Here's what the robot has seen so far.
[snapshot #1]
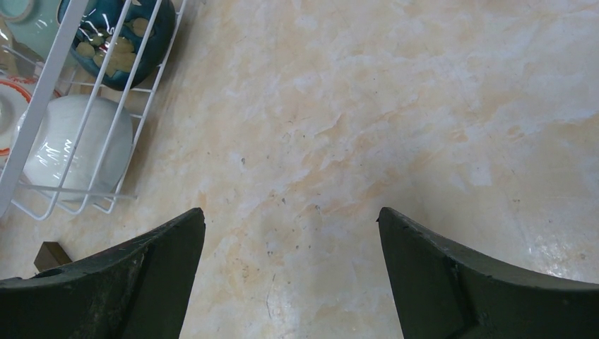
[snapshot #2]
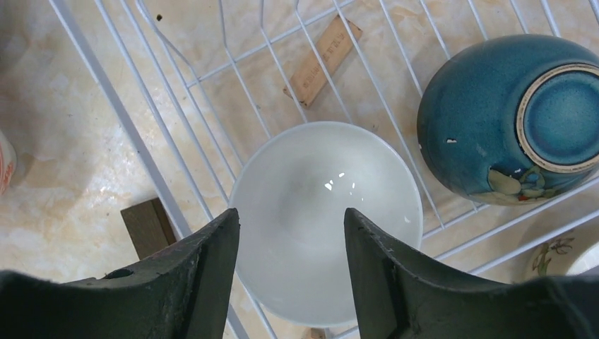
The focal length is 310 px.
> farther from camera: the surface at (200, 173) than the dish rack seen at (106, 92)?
yes
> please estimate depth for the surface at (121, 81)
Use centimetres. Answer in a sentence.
As far as I can tell, the surface at (121, 81) is 25.9 cm from the camera.
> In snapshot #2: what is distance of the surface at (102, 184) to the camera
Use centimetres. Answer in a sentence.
In camera coordinates, the surface at (102, 184) has a depth of 26.6 cm.
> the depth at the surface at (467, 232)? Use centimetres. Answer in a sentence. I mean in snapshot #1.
Relative to the camera, the surface at (467, 232) sits at a depth of 17.4 cm.
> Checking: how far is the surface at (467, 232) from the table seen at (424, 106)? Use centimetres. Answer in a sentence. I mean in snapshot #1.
distance from the surface at (467, 232) to the table seen at (424, 106) is roughly 8.5 cm
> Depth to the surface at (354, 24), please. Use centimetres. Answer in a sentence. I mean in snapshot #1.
The surface at (354, 24) appears at a camera distance of 24.5 cm.
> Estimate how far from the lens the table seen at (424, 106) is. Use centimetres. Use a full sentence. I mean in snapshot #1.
The distance from the camera to the table seen at (424, 106) comes out to 20.3 cm.
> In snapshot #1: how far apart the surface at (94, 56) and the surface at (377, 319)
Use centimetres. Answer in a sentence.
The direct distance between the surface at (94, 56) and the surface at (377, 319) works out to 33.8 cm.
